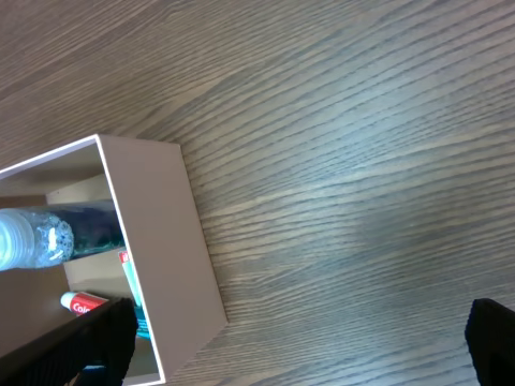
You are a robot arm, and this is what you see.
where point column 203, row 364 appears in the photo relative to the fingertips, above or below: below
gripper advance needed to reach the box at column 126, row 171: 17.6 centimeters
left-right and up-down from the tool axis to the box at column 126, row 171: 13.2 centimeters to the left, 2.5 centimeters down
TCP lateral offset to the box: 13.2 centimeters to the left
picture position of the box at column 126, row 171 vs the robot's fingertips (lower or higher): higher
